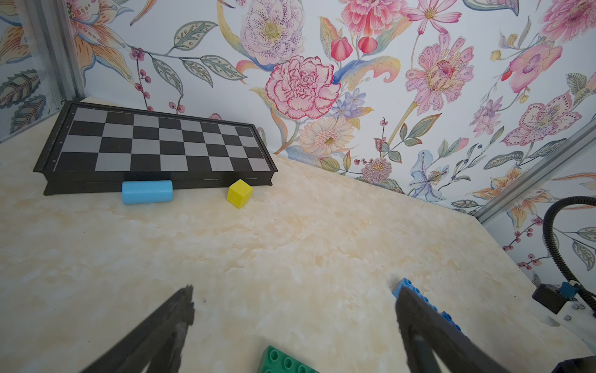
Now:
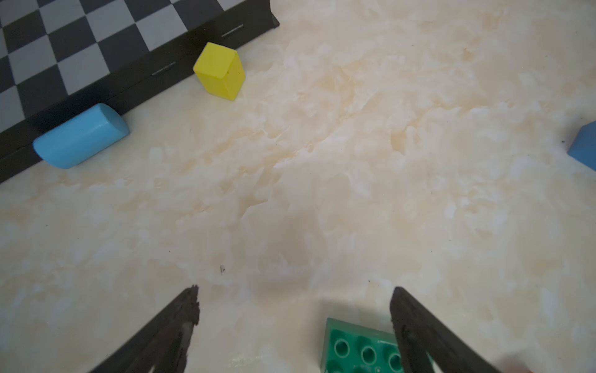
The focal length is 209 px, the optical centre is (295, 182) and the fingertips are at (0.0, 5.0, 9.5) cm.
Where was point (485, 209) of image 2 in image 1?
[356, 308]
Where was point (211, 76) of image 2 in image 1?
[237, 193]
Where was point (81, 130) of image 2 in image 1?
[154, 188]
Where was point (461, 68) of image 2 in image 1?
[350, 238]
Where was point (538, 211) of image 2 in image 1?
[379, 317]
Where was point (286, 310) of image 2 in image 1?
[238, 339]
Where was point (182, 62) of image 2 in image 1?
[220, 181]
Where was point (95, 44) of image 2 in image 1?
[184, 155]
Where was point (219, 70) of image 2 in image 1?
[242, 192]
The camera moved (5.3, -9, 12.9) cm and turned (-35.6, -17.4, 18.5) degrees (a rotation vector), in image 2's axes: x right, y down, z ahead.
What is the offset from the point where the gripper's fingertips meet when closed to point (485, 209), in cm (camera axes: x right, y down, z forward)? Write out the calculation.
Match in image 1: (356, 308)
Lens distortion: small, but non-square pixels can throw off triangulation
Depth ≈ 16.2 cm
Right of the camera = (x − centre x) × depth / focal length = (485 − 295) × 16.2 / 209 = 14.7 cm
Down from the camera = (y − centre y) × depth / focal length = (209 − 182) × 16.2 / 209 = 2.1 cm
From the fingertips = (right, down, depth) − fingertips = (14.7, 2.1, 16.2) − (0.0, 5.0, 9.5) = (14.7, -2.9, 6.7) cm
Would closing now pinch that exact spot? no
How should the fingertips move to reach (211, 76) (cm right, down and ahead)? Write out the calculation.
Match in image 1: (237, 193)
Lens distortion: small
Without the rotation = (237, 193) rotated by (35.6, 17.4, -18.5) degrees = (283, 63)
Disparity in x = 283 − 211 = 72 px
Pixels from centre = 283 − 295 = -12 px
Depth = (focal length × move right − pixels from centre × move ahead) / disparity = (209 × 5.3 − (-12) × 12.9) / 72 = (1107.7 − (-154.8)) / 72 = 1262.5 / 72 = 17.5 cm
Right of the camera ≈ -7.0 cm
Down from the camera ≈ -8.3 cm
From the fingertips = (right, down, depth) − fingertips = (-7.0, -8.3, 17.5) − (0.0, 5.0, 9.5) = (-7.0, -13.3, 8.0) cm
Would closing now pinch that exact spot? no
